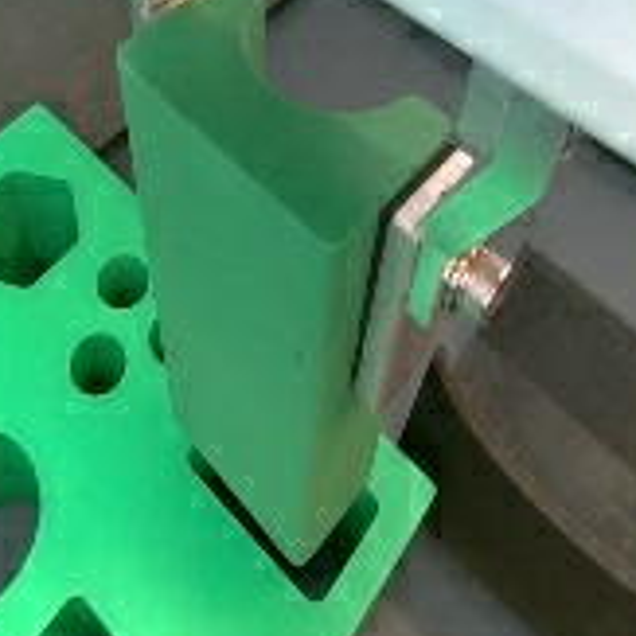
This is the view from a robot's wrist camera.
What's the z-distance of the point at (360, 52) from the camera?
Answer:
16.4 in
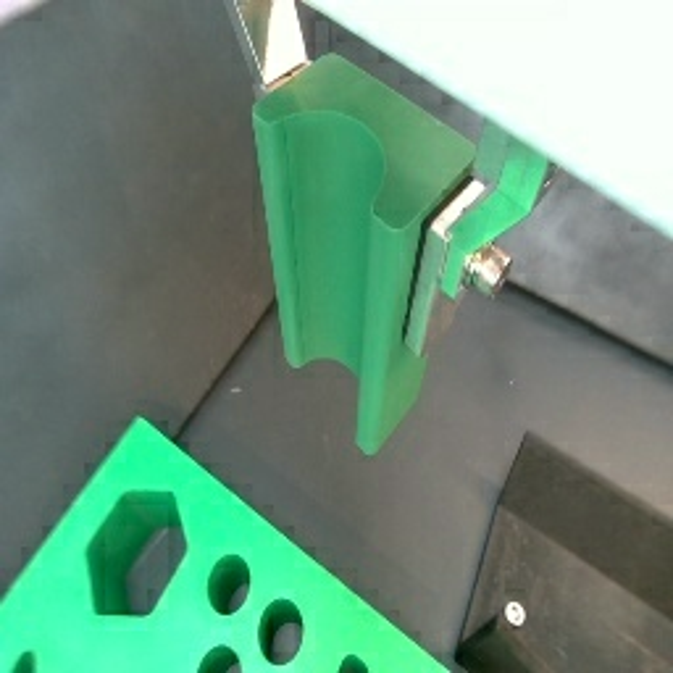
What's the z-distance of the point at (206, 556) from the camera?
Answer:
8.3 in
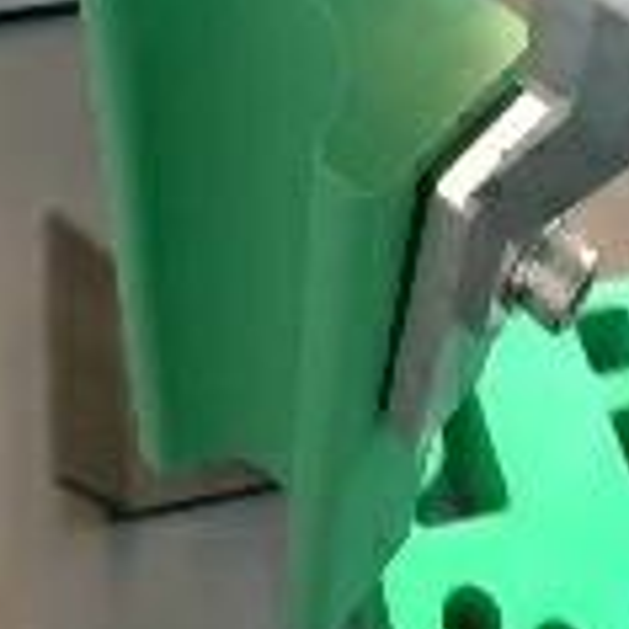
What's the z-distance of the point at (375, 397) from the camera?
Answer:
5.8 in
